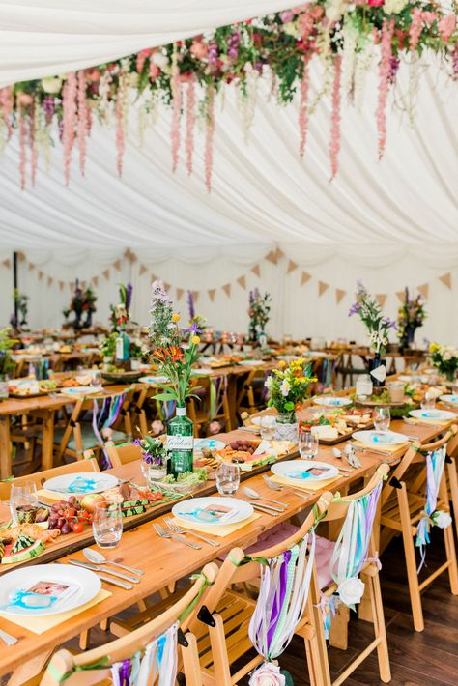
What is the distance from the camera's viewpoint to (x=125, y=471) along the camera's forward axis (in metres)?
2.54

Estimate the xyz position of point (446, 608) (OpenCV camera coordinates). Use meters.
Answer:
(1.09, 1.33, 3.06)

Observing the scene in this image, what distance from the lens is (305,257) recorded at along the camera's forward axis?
10.1 m

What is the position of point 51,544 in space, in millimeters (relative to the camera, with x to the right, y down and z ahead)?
(-526, 598, 1808)

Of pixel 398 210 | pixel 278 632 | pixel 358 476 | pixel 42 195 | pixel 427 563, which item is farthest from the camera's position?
pixel 42 195

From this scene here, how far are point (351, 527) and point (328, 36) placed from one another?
3486 mm

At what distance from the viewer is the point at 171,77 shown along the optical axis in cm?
508

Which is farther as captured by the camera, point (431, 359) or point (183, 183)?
point (183, 183)

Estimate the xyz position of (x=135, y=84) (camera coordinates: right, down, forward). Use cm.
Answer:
(-81, -224, 527)

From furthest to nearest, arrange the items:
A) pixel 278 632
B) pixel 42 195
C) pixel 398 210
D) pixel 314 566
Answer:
pixel 42 195
pixel 398 210
pixel 314 566
pixel 278 632

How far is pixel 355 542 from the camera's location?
2172 millimetres

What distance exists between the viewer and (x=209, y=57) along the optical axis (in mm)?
4875

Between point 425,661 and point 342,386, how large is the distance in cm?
643

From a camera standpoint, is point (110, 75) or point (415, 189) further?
point (415, 189)

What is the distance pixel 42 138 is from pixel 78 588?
5.51m

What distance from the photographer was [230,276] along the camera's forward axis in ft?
36.6

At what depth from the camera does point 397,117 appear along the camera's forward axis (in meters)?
5.28

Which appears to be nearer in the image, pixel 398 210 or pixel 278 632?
pixel 278 632

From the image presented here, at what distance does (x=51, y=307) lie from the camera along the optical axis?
14.2m

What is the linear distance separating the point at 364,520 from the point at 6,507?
4.15 ft

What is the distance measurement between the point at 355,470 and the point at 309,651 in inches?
30.2

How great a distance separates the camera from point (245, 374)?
6.70 meters

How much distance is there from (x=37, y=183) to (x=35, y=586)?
794cm
